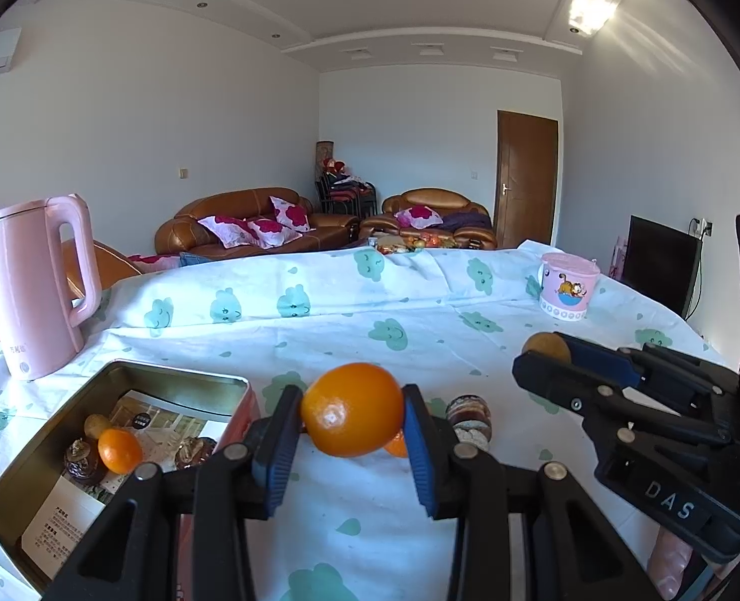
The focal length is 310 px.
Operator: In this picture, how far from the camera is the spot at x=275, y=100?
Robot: 311.9 cm.
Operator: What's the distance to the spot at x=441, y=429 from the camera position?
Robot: 9.0 cm.
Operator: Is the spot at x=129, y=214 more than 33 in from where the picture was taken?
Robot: Yes.
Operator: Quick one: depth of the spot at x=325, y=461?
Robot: 18.6 cm.
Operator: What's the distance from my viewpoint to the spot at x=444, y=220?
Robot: 341.3 cm.
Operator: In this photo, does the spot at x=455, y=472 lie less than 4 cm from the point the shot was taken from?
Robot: No.
